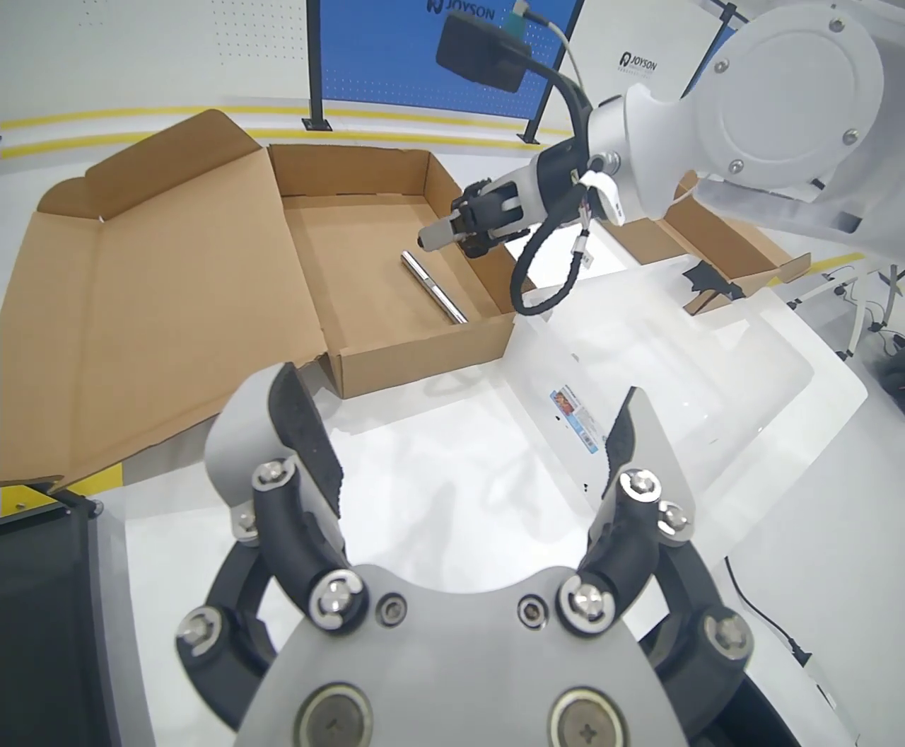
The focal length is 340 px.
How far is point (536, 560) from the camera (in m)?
0.259
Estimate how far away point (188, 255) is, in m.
0.303
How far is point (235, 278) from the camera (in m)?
0.282
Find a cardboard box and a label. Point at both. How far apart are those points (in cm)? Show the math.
Cardboard box: at (228, 257), depth ≈ 29.5 cm
Label: at (563, 397), depth ≈ 27.7 cm
Difference across the image ≈ 31.8 cm
Depth difference = 29.5 - 27.7 = 1.8 cm
Distance = √(difference across the image² + depth difference²) = √(31.8² + 1.8²) = 31.9 cm
